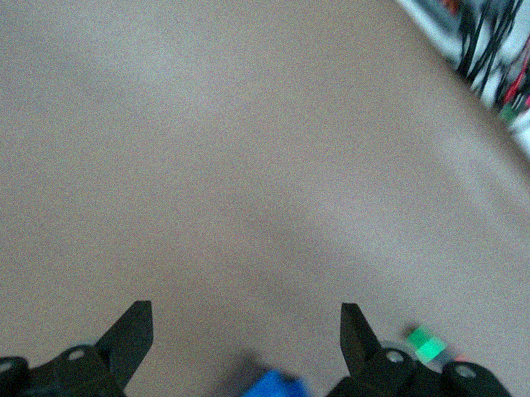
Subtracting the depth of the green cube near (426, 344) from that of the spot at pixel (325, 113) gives -8.1 centimeters.
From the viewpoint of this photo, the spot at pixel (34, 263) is 47.5 centimeters away.
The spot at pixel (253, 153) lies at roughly 47.4 centimeters from the camera.
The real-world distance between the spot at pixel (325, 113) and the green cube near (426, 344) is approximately 43.2 centimeters.
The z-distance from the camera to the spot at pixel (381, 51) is 46.3 centimeters.
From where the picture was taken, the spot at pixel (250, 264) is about 50.7 centimeters away.
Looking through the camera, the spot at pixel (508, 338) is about 57.5 centimeters away.
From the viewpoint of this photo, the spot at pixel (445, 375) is 9.7 centimeters away.
